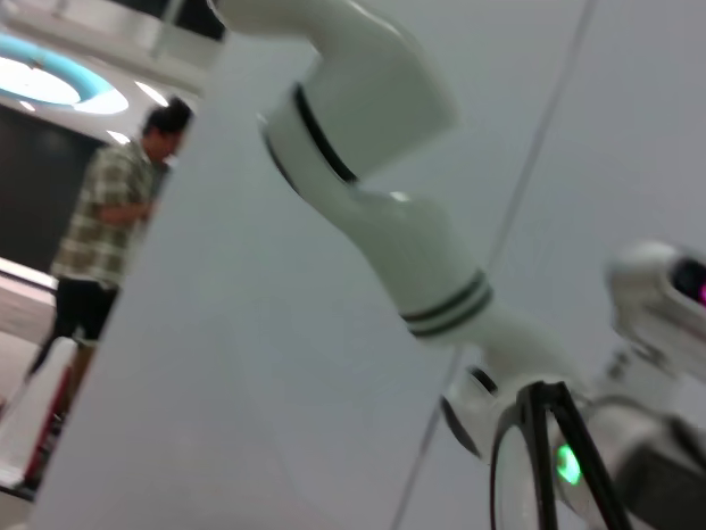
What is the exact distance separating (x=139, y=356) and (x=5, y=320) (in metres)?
3.738

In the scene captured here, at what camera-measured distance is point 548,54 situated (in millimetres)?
765

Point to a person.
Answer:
[108, 235]

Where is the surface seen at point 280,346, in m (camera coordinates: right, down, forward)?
(-0.078, 0.088, 0.742)

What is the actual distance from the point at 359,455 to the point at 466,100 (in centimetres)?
40.2

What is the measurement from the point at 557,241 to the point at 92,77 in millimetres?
3866

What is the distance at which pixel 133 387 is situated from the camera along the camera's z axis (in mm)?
739

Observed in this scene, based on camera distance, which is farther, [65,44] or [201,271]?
[65,44]

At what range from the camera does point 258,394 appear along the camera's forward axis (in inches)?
29.03

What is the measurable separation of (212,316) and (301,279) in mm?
105

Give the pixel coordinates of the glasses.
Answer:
[542,446]

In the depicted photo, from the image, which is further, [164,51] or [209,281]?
[164,51]

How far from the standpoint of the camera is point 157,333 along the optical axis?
744mm

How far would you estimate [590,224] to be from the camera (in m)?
0.747

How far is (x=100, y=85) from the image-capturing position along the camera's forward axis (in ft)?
13.320

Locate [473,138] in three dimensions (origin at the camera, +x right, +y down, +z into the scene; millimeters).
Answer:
(132, -139, 756)

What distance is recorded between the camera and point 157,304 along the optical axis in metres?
0.747

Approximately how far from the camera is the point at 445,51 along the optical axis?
2.514ft

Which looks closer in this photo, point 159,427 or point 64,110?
point 159,427
